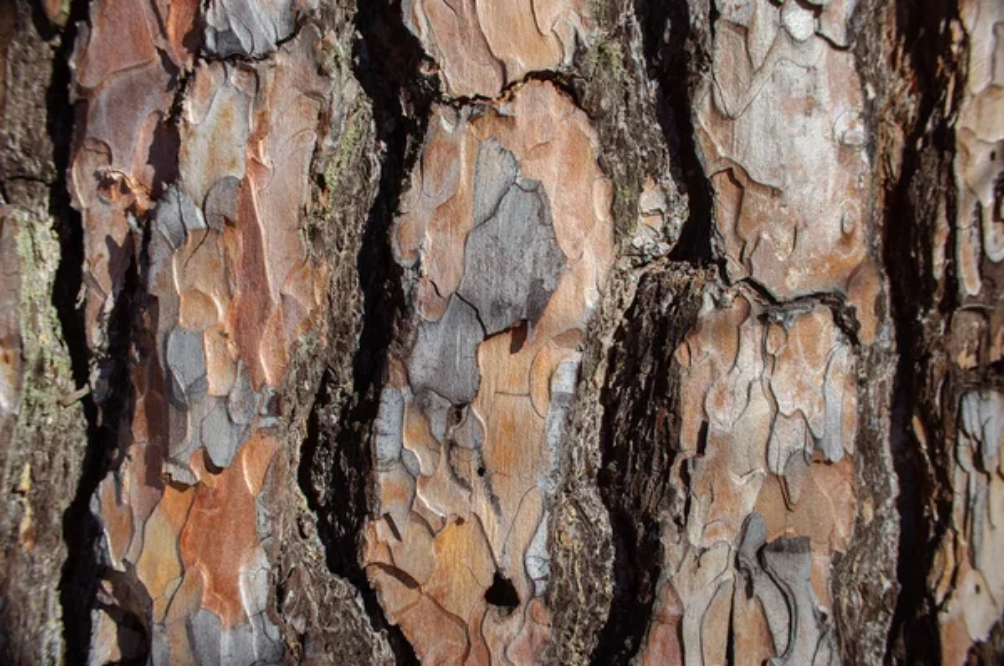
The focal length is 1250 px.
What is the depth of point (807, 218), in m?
0.348
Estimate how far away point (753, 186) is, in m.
0.347
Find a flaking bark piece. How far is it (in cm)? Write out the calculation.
Position in the image: (512, 260)
Edges: (494, 333), (531, 181)
Apparent span = sqrt((531 - 494)**2 + (333 - 181)**2) = 156 px
Physical span ~ 4.3 cm
Distance = focal length * physical span / apparent span = 1250 * 4.3 / 156 = 34.5 cm
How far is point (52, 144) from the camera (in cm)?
36.1
